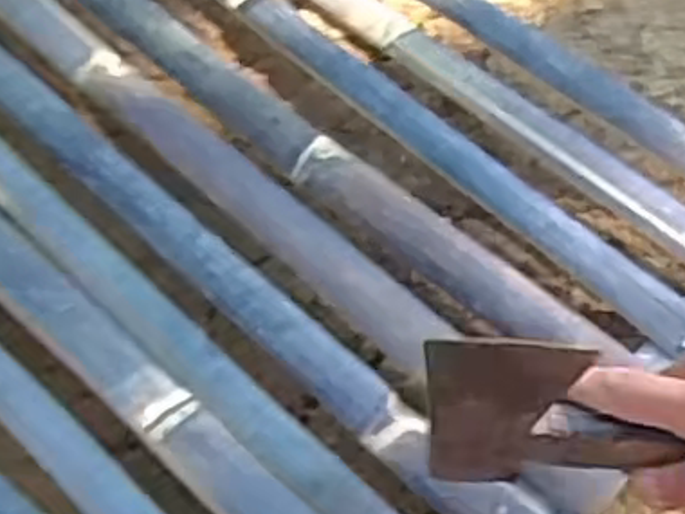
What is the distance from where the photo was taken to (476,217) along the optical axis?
0.71 meters

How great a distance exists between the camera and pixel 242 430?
608mm

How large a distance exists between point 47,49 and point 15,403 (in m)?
0.28

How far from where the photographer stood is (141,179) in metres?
0.71

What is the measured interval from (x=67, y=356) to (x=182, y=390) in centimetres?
7.1

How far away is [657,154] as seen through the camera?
2.314ft

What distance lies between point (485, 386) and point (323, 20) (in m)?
0.43

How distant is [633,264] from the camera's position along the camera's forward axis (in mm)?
648

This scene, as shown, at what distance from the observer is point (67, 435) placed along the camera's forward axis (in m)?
0.61

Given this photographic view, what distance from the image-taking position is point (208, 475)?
1.964 ft

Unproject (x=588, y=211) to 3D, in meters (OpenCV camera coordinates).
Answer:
(0.156, -0.029, 0.705)

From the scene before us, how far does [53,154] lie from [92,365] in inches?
6.52

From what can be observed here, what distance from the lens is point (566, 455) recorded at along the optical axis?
1.648 ft

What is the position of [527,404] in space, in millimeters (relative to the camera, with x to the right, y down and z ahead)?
(76, 61, 465)

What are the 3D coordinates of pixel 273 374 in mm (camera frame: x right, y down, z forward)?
(-39, 67, 651)

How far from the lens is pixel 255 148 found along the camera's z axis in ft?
2.40

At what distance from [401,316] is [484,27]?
9.11 inches
